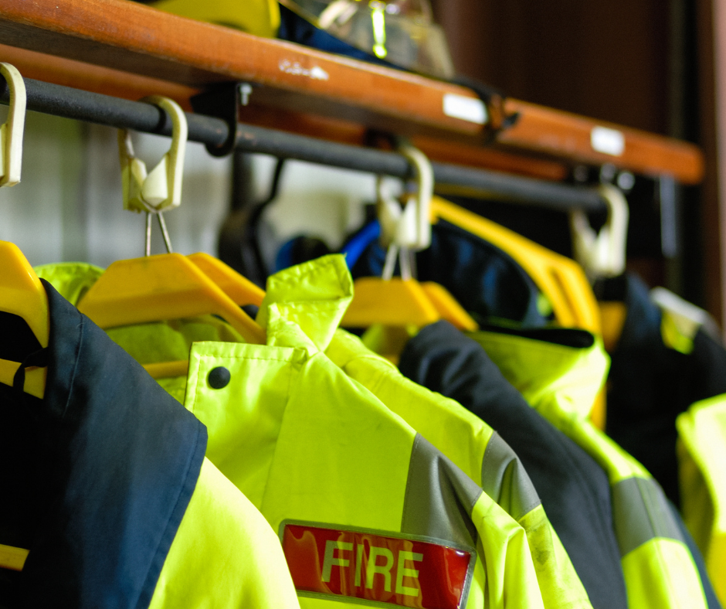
### The white plastic hanger hook at [161, 175]: how wide?
0.050 m

### Is the grey reflective stripe at [439, 497]'s width under 0.04 m? True or false?
false

### Using depth, how far is the grey reflective stripe at [439, 497] from the white label tag at [465, 108]?
0.425 m

### Report the longest visible dimension of the white plastic hanger hook at [161, 175].
0.089 m

